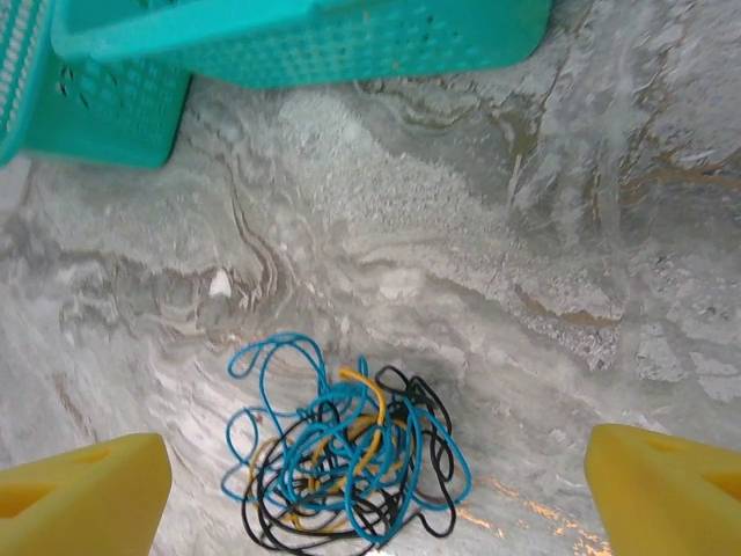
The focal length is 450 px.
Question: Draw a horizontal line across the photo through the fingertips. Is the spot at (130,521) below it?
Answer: Yes.

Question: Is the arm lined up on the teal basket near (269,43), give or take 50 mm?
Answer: no

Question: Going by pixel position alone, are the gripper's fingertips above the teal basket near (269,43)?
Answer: No.

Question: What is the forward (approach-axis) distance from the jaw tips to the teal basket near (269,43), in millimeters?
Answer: Approximately 147 mm.

